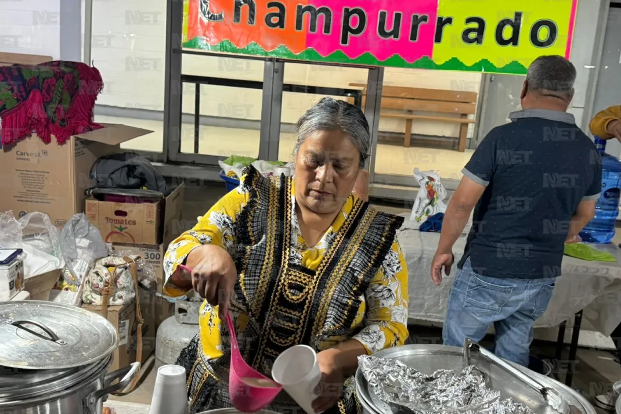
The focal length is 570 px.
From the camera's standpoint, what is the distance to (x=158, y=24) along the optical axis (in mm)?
5028

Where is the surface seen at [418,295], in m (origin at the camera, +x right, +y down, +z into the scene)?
(0.58, 0.47, 3.03)

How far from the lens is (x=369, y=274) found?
1.41m

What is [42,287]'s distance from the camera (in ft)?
7.78

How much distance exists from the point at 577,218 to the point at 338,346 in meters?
1.55

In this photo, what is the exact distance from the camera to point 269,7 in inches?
151

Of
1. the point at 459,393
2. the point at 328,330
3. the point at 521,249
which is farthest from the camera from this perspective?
the point at 521,249

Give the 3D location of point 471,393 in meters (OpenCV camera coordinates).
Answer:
(0.30, 0.35, 1.05)

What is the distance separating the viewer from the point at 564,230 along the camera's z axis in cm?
233

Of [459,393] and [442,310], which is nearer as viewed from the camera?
[459,393]

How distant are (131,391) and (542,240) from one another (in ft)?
6.79

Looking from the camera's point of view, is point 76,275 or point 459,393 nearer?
point 459,393

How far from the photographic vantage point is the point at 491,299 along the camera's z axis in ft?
7.81

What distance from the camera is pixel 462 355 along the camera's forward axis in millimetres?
1201

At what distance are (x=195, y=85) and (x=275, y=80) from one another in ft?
2.47

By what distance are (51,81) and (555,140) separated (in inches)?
102

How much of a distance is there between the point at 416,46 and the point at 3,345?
3.39m

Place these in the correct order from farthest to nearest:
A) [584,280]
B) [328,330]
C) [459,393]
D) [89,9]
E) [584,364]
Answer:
[89,9] → [584,364] → [584,280] → [328,330] → [459,393]

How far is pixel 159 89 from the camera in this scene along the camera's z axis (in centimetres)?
546

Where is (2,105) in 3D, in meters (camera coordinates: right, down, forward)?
(-1.65, -0.54, 3.02)

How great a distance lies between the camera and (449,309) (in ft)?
8.26

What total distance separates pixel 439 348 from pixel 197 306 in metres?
1.87

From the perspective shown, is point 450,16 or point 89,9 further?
point 89,9
